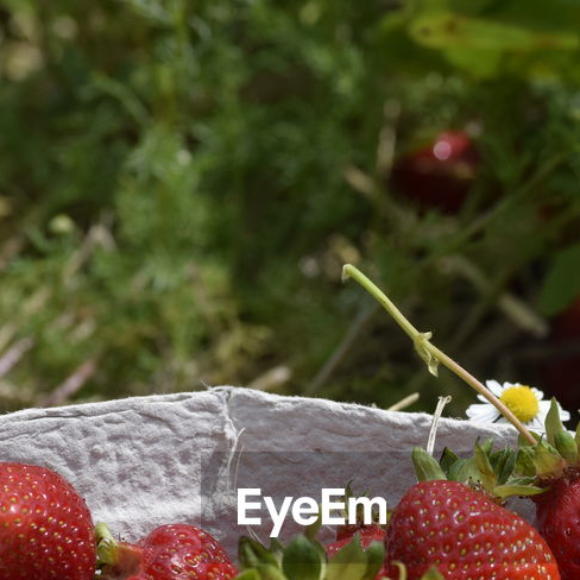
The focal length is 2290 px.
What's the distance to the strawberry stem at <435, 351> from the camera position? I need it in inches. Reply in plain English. In camera coordinates, the strawberry stem at <435, 351> has a depth of 16.9 inches.
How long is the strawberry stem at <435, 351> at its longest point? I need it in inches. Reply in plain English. The span of the strawberry stem at <435, 351> along its longest direction is 1.9 inches.
